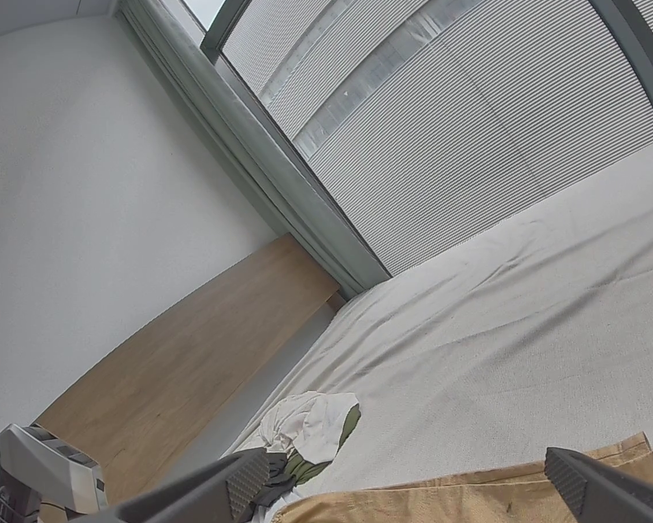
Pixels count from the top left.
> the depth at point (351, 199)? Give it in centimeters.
143.4 cm
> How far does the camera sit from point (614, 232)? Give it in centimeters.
36.9 cm
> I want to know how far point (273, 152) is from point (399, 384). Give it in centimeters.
120.0 cm
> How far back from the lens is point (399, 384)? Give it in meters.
0.503 m
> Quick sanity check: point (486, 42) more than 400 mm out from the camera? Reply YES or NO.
YES
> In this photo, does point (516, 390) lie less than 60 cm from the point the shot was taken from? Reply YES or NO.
YES
